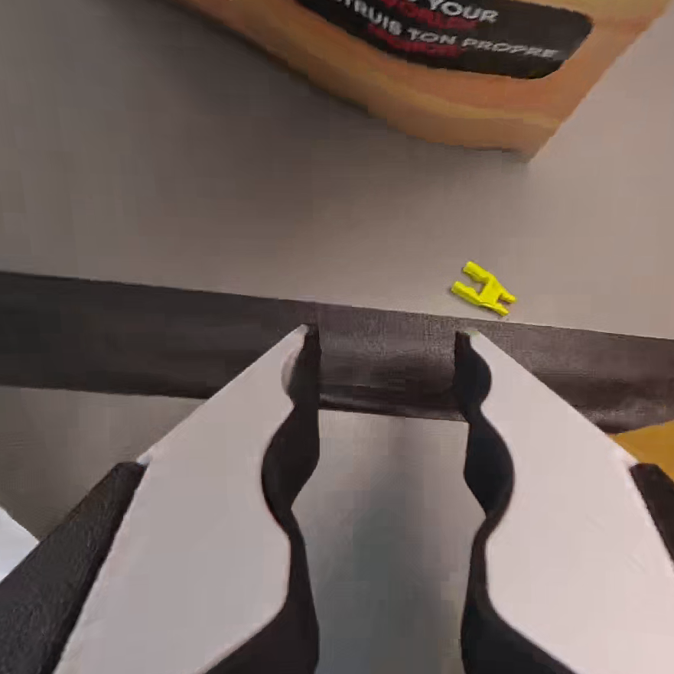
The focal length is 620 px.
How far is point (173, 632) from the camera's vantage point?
2.67 inches

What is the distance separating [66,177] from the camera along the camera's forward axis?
19.5cm

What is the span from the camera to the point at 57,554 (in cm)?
8.0

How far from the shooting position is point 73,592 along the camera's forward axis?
74 mm

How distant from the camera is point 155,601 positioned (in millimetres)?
72
